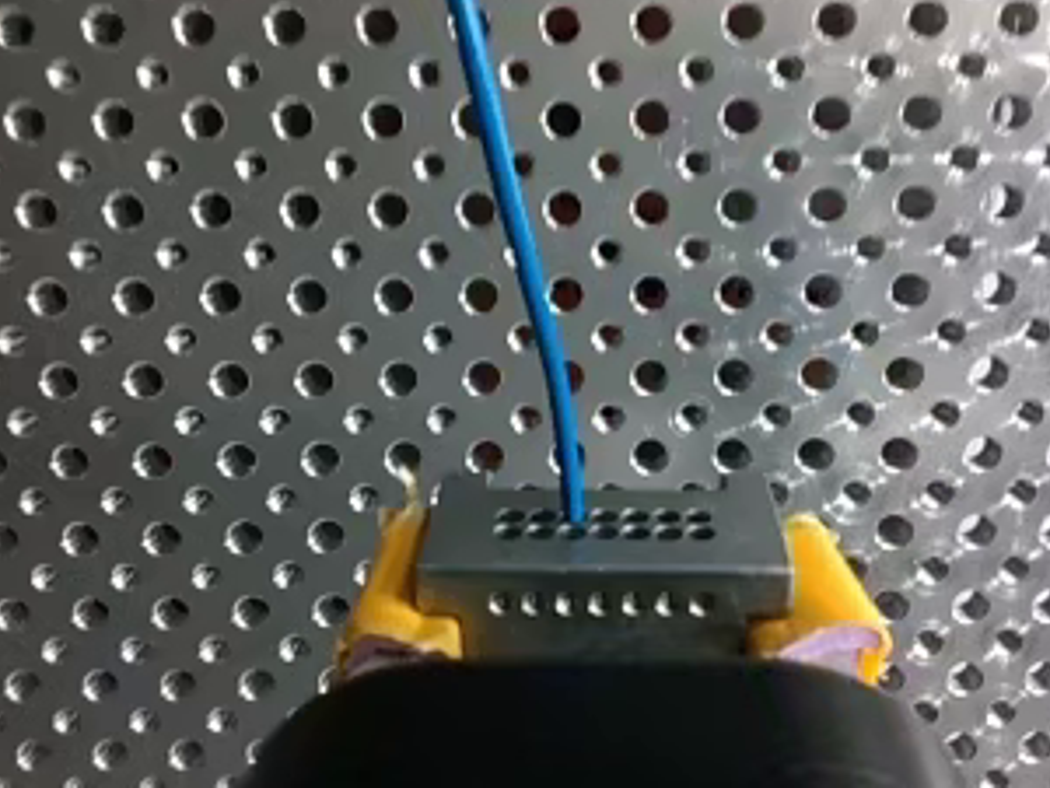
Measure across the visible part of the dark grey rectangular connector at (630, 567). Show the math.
Real span ~ 4.0 cm
Edges: (421, 567), (789, 567)
Apparent span = 789 - 421 = 368 px
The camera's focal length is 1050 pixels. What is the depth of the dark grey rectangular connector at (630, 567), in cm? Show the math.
Depth = focal length * real span / apparent span = 1050 * 4.0 / 368 = 11.4 cm
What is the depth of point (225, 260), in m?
0.244
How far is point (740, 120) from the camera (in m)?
0.242
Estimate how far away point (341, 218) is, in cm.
24.2
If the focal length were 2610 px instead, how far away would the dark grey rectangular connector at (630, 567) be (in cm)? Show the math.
Depth = focal length * real span / apparent span = 2610 * 4.0 / 368 = 28.4 cm
